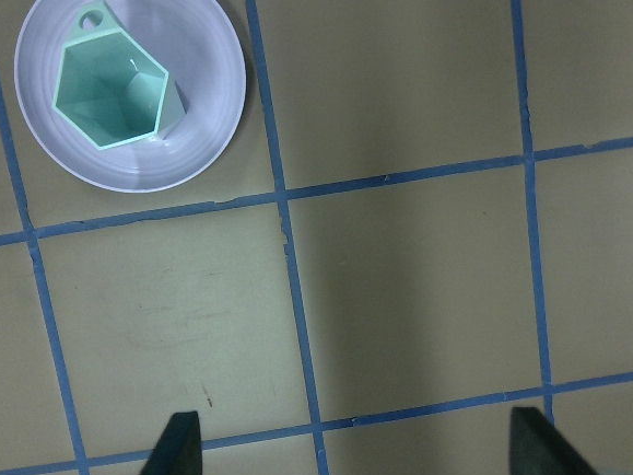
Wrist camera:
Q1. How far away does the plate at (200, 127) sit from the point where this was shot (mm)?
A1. 470 millimeters.

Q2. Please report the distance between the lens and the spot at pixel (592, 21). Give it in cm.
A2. 47.9 centimeters.

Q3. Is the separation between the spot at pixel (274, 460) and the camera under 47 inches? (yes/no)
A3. Yes.

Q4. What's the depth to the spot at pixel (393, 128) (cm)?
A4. 48.6 centimeters.

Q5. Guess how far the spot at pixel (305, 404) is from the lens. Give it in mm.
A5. 520 millimeters.

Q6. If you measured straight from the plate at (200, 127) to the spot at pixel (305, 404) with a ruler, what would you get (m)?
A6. 0.294 meters.

